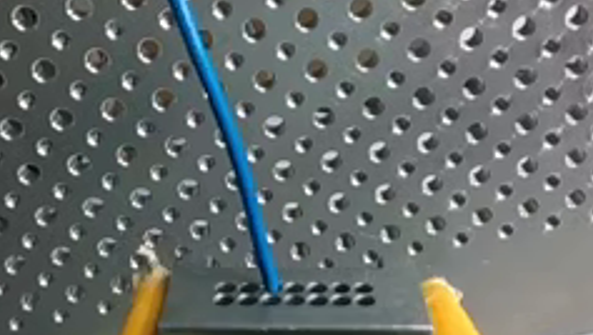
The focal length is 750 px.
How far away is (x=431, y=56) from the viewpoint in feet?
0.900

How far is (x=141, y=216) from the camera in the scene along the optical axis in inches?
11.65

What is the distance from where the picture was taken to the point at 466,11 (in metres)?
0.268

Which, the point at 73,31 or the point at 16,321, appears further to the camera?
the point at 16,321

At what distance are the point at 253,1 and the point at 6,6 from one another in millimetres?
84

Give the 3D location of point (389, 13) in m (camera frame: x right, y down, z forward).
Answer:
(0.032, -0.054, 0.267)

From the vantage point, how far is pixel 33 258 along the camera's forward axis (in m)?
0.300

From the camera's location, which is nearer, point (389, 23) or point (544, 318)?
point (389, 23)

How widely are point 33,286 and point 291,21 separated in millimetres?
151

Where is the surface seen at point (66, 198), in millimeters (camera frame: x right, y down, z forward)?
(-89, 12, 290)

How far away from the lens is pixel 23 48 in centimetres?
26.4

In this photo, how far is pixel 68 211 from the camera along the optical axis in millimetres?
293

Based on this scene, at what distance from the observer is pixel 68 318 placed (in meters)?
0.315

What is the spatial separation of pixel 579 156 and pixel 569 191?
0.015 metres

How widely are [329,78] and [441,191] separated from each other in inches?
2.61

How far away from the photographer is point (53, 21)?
260 millimetres

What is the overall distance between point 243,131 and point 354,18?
0.190 ft

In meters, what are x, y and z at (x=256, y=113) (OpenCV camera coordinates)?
(-0.015, -0.020, 0.280)

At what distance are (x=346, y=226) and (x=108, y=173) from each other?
0.096 m

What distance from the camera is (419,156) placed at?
292 millimetres

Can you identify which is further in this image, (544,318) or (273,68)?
(544,318)
